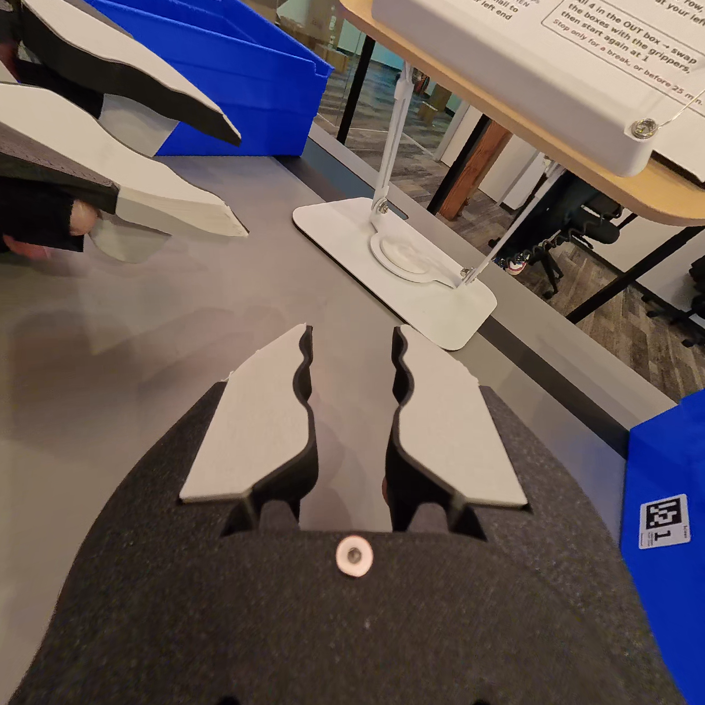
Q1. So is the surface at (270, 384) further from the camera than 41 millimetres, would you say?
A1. Yes.

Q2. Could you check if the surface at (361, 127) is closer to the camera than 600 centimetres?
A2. Yes.

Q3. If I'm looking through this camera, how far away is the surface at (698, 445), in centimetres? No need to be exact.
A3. 22 centimetres.

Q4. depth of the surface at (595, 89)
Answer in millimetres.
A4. 167 millimetres.

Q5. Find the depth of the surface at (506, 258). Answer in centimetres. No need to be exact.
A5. 215 centimetres.

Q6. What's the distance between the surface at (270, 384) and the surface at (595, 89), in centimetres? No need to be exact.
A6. 24 centimetres.

